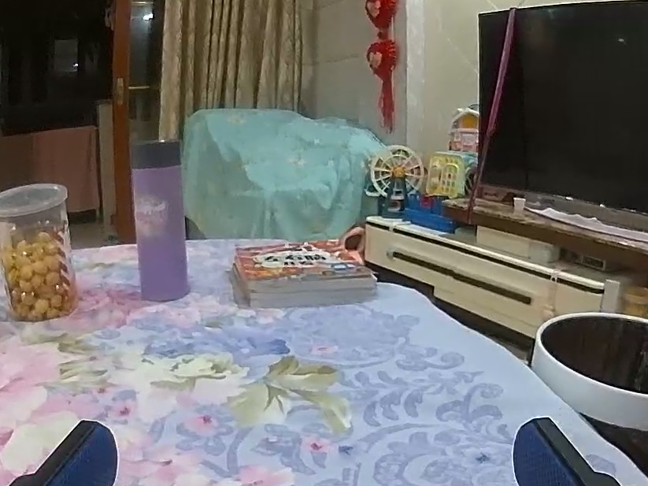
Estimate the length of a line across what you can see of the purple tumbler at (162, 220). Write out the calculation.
True span ≈ 6.0 cm
Endpoints: (135, 222), (184, 219)
Span in the image = sqrt((184 - 135)^2 + (222 - 219)^2) = 49 px
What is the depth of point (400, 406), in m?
0.355
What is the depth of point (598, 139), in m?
1.338
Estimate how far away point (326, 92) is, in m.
2.909
